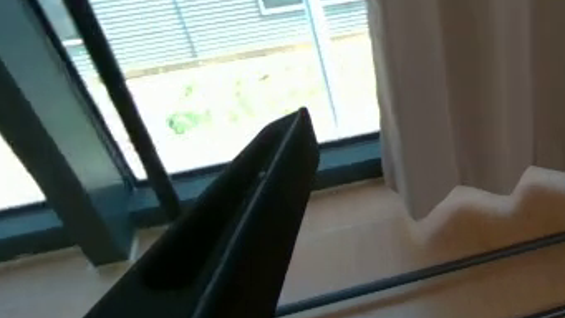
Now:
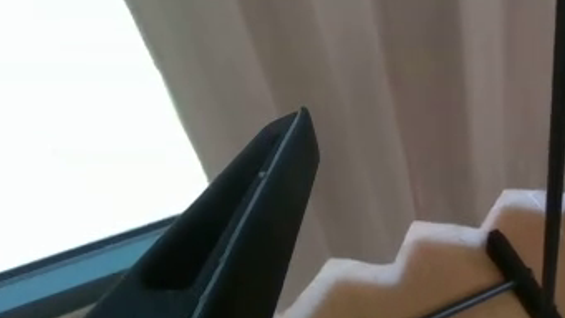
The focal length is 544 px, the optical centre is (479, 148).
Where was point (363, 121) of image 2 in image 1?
[510, 62]
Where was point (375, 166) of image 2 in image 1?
[511, 104]
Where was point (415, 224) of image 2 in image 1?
[530, 168]
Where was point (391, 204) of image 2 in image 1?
[518, 141]
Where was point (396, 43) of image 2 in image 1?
[545, 0]
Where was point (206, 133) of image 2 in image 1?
[396, 50]
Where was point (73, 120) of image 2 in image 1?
[276, 45]
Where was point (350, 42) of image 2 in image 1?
out of view
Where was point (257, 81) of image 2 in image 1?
[436, 17]
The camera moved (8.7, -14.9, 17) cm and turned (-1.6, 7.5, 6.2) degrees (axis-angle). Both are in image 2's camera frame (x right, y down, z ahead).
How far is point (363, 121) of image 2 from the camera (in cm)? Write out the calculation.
Same point in image 1: (510, 62)
Lens distortion: small
Corrected for the turn = (510, 62) rotated by (1.6, -7.5, -6.2) degrees = (428, 47)
Parallax in y = 47 - 121 = -74 px
Pixels from centre = 47 - 148 = -101 px
Depth = (focal length × move down - pixels from centre × move ahead) / parallax = (544 × (-14.9) - (-101) × 17) / (-74) = (-8105.6 - (-1717)) / (-74) = -6388.6 / (-74) = 86.3 cm
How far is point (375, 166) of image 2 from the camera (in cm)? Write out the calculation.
Same point in image 1: (511, 104)
Lens distortion: small
Corrected for the turn = (511, 104) rotated by (1.6, -7.5, -6.2) degrees = (434, 89)
Parallax in y = 89 - 166 = -77 px
Pixels from centre = 89 - 148 = -59 px
Depth = (focal length × move down - pixels from centre × move ahead) / parallax = (544 × (-14.9) - (-59) × 17) / (-77) = (-8105.6 - (-1003)) / (-77) = -7102.6 / (-77) = 92.2 cm
